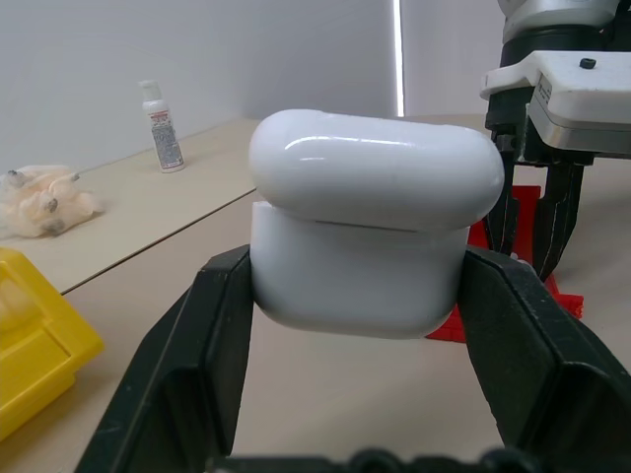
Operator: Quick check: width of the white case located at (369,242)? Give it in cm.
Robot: Approx. 5 centimeters.
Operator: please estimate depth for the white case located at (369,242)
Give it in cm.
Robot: Approx. 8 centimeters.
